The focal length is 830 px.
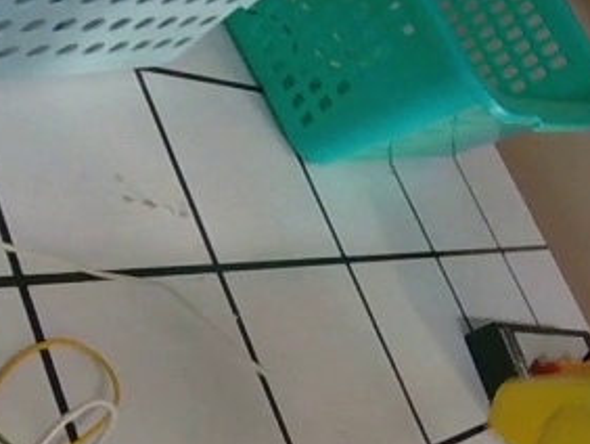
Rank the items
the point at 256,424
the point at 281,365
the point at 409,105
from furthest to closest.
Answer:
the point at 409,105 → the point at 281,365 → the point at 256,424

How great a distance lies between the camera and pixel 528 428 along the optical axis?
0.242m

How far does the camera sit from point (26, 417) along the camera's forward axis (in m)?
0.233

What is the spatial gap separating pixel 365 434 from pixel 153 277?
0.122 meters

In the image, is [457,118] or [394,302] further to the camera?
[394,302]

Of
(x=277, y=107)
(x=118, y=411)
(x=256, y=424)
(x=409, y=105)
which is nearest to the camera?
(x=118, y=411)

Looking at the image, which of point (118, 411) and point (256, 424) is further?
point (256, 424)

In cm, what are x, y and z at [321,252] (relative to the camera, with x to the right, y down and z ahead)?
(1.2, 1.5, 40.8)

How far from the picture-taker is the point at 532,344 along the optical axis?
1.637 ft

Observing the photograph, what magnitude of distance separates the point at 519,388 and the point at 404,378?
0.162 m

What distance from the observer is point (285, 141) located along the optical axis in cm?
43.5

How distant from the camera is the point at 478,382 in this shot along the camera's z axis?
0.466 meters

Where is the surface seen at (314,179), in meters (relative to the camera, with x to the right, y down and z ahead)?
(0.009, -0.022, 0.439)

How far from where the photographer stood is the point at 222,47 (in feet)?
1.422

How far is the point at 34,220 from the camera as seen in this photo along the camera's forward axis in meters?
0.275

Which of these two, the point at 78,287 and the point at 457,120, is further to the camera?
the point at 457,120

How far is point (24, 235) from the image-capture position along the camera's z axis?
26.8cm

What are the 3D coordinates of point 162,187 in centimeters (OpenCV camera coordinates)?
(-5.5, -1.4, 33.8)

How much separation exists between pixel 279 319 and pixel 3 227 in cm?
13.3

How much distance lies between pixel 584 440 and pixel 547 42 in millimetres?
435

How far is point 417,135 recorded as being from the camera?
41.9 centimetres

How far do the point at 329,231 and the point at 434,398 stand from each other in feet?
0.321

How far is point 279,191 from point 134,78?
90mm
